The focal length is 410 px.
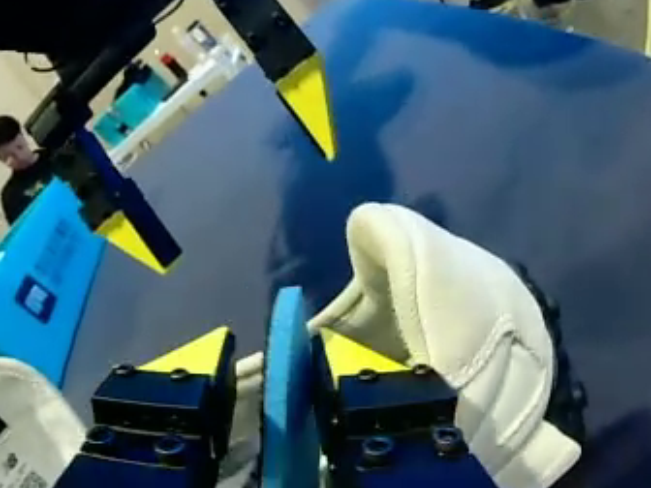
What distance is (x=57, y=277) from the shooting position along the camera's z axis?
49.4 centimetres

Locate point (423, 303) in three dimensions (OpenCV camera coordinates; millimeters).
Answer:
(23, 14, 93)

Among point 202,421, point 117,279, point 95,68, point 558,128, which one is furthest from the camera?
point 117,279

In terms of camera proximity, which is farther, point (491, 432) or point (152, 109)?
point (152, 109)

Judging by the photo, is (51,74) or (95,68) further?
(51,74)

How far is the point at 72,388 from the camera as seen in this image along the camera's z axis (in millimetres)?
381

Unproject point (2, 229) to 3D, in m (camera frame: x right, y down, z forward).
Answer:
(-1.980, -0.003, 1.973)

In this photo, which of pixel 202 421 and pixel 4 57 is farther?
pixel 4 57

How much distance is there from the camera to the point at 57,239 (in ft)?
1.745

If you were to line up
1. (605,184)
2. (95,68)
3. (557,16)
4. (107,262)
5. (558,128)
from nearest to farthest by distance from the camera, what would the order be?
(95,68), (605,184), (558,128), (107,262), (557,16)

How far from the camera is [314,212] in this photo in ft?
1.118

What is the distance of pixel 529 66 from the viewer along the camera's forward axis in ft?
0.926

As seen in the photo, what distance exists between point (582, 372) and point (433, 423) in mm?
114

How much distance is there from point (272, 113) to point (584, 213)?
1.516ft

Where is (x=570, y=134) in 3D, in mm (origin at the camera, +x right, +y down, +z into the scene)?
(159, -62, 222)

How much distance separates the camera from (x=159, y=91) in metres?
1.722

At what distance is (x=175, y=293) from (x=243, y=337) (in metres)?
0.134

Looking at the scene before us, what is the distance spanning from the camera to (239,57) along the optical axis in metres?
1.726

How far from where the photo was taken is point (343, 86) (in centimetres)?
46.9

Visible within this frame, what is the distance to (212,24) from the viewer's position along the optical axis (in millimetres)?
1759

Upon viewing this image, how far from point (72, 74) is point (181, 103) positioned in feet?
5.432

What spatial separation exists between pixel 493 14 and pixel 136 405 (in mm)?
457

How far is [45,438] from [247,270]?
0.242m
